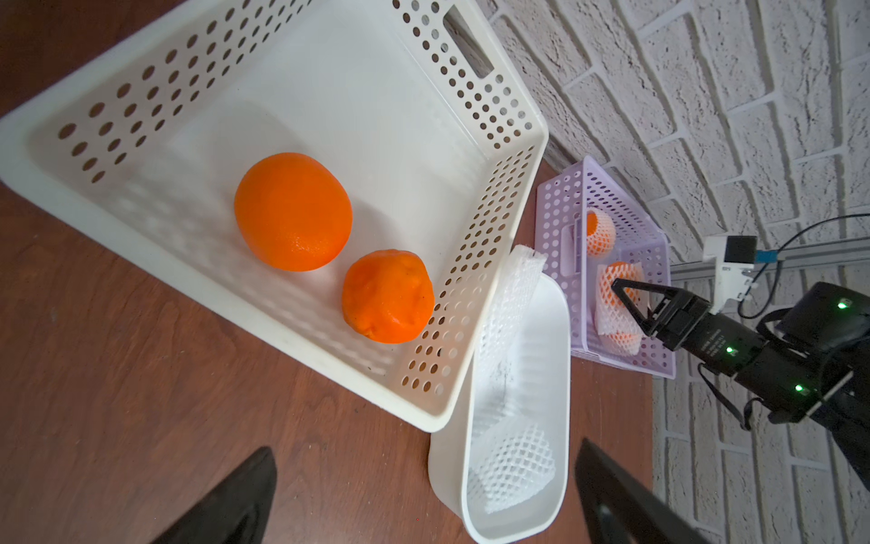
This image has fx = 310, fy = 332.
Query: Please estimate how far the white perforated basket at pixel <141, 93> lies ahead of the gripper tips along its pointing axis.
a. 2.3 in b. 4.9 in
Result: b
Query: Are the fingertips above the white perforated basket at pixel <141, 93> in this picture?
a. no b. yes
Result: a
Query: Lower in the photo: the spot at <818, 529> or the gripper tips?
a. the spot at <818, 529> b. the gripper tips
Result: a
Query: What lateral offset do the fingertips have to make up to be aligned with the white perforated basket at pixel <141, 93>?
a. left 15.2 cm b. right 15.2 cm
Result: a
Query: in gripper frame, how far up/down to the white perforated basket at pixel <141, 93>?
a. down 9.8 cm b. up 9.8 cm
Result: b
